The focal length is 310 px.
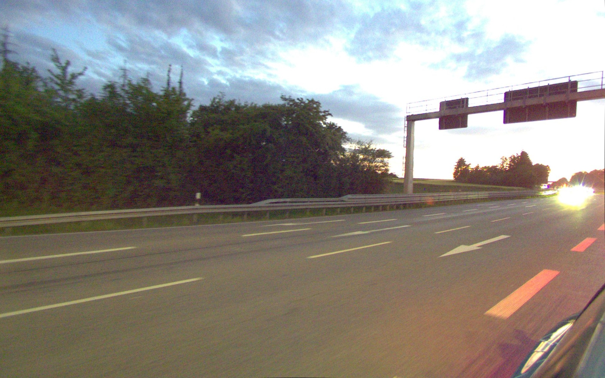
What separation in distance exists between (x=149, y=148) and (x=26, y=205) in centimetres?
570

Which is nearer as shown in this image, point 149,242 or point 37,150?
point 149,242

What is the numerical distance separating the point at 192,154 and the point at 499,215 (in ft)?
56.6

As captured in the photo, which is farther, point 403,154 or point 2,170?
point 403,154

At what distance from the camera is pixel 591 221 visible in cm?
1397

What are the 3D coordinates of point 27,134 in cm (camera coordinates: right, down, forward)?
(-1205, -219, 1390)

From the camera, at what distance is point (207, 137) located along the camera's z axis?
19.3 meters

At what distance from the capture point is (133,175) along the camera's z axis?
51.3 ft

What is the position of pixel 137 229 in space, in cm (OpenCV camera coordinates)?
(-565, 149, 1096)

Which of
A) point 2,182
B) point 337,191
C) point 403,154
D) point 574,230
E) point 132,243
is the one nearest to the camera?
point 132,243

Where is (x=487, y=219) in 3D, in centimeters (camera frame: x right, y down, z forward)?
(908, 159, 1505)

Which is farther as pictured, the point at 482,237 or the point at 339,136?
the point at 339,136

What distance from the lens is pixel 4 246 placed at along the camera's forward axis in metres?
7.67

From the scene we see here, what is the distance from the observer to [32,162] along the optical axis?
14.1 metres

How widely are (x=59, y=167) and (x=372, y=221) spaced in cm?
1452

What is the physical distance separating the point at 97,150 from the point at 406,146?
22.6 meters

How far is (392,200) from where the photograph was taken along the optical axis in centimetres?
2345

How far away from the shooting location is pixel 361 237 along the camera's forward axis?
935 cm

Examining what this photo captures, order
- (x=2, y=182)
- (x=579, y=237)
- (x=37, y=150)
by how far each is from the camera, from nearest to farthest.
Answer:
1. (x=579, y=237)
2. (x=2, y=182)
3. (x=37, y=150)

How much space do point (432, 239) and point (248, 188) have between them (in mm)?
14020

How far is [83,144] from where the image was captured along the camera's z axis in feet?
48.7

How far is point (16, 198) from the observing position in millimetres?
13232

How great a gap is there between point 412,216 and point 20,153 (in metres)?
18.5
